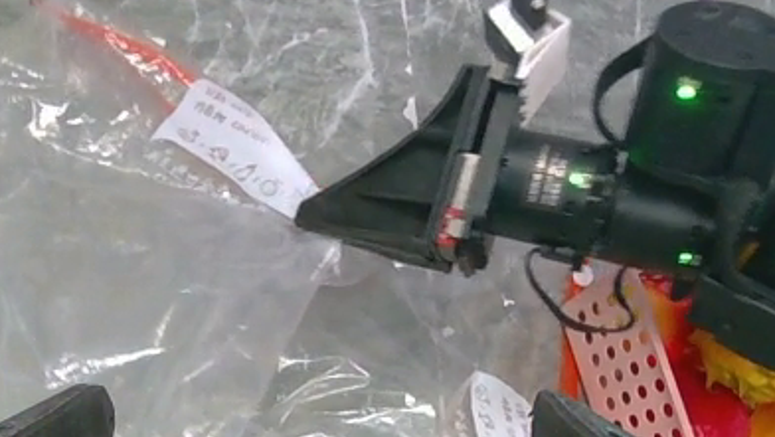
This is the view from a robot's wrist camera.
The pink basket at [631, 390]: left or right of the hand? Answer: Right
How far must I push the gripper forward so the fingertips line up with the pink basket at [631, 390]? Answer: 7.3 in
